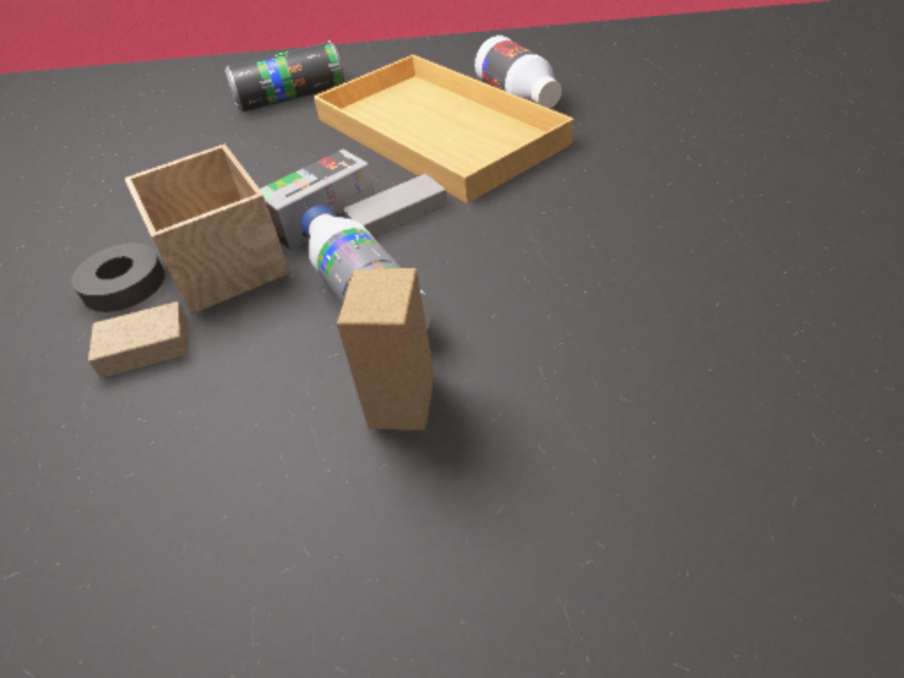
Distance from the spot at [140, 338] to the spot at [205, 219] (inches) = 4.0
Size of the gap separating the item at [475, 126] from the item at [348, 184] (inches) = 2.3
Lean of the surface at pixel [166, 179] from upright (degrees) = 0
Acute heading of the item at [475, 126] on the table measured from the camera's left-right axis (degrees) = 50
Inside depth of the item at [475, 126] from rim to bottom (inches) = 1.0
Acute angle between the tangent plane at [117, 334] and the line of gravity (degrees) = 90
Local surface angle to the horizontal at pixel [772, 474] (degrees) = 0
